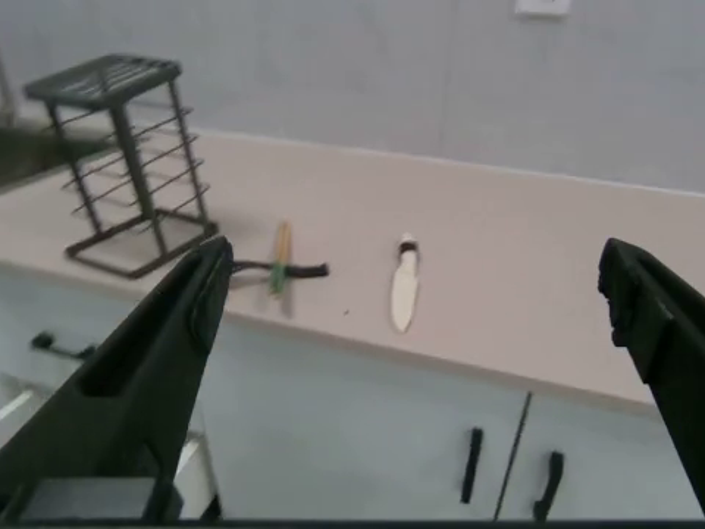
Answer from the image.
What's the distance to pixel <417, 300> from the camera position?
52.8 centimeters
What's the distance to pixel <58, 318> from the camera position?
64.5 centimeters
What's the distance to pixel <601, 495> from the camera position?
48.8 centimeters
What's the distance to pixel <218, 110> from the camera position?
111.2 centimeters
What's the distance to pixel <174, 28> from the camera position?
105.0 centimeters
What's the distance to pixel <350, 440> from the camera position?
56.9 centimeters
